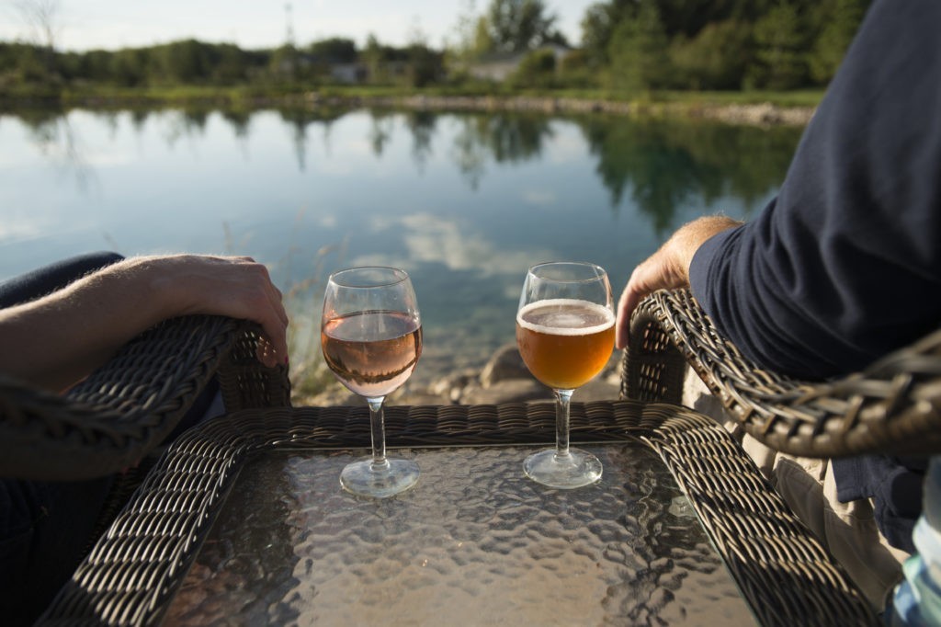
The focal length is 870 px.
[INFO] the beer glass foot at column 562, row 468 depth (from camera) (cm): 69.5
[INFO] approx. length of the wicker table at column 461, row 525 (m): 0.490
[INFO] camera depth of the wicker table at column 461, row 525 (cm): 63.4
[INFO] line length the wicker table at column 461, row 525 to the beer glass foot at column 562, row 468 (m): 0.105
